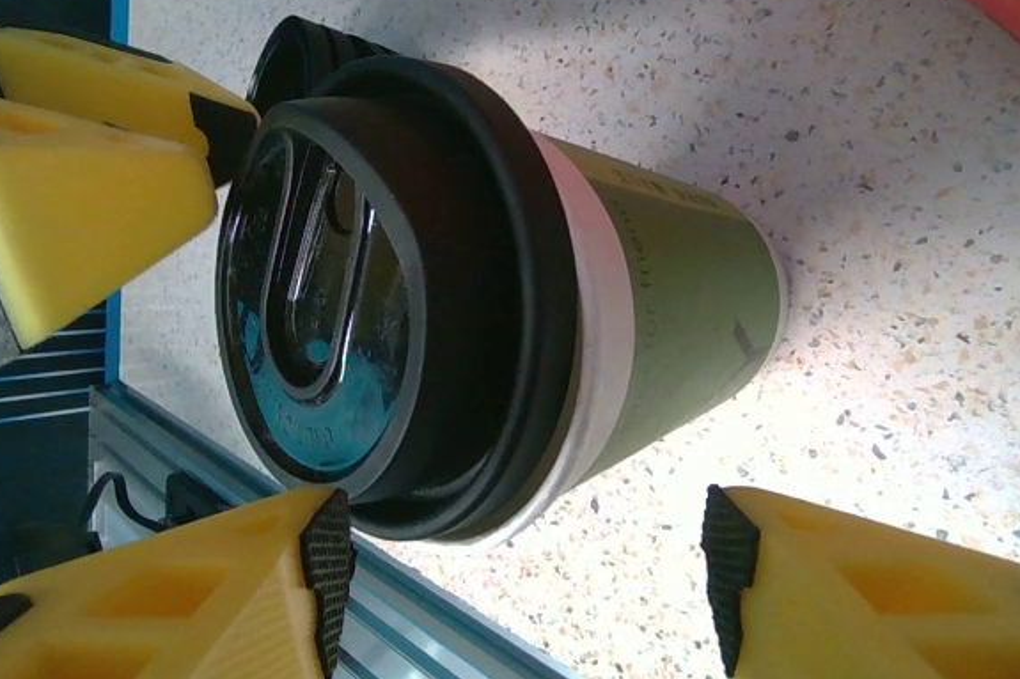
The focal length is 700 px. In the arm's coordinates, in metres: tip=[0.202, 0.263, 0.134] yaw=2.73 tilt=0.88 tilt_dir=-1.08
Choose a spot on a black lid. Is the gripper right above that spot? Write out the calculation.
Black lid: pixel (451, 390)
Spot straight below the gripper: (849, 405)
Offset right in the image ≈ -0.012 m
Offset up in the image ≈ 0.018 m
Image right, in the arm's axes = (cos(yaw), sin(yaw)) = (cos(2.73), sin(2.73)) = (-0.916, 0.400)
Image up, in the arm's axes = (-sin(yaw), cos(yaw)) = (-0.400, -0.916)
Move = offset right × image right + offset up × image up = -0.012 × (-0.916, 0.400) + 0.018 × (-0.400, -0.916) = (0.004, -0.021) m
New position = tip + move = (0.202, 0.263) + (0.004, -0.021) = (0.206, 0.242) m
Length of the move = √(0.004² + (-0.021)²) = 0.021 m
Lined up (within 0.02 m)? 0.021 ≥ 0.02, so no
